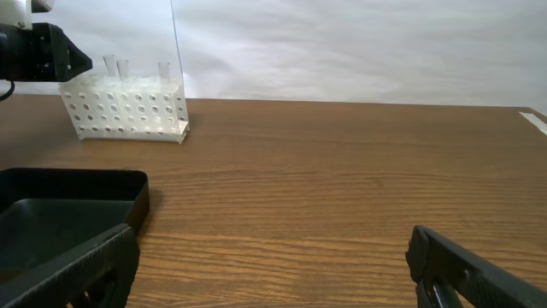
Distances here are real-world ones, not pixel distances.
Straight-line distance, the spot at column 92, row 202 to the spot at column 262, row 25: 0.421 m.
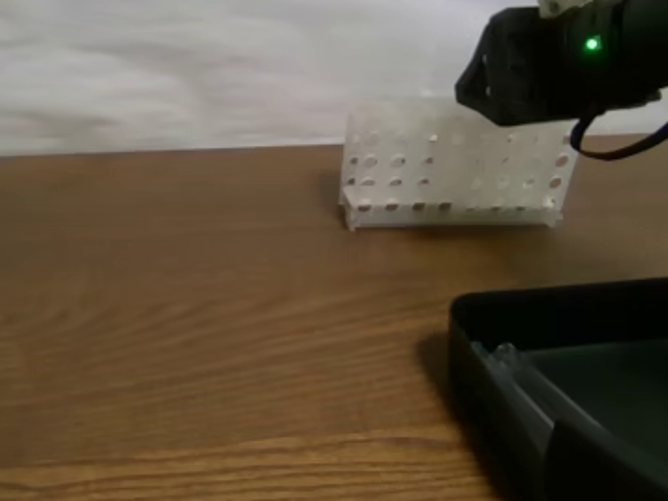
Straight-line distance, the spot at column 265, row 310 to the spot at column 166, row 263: 0.091 m.
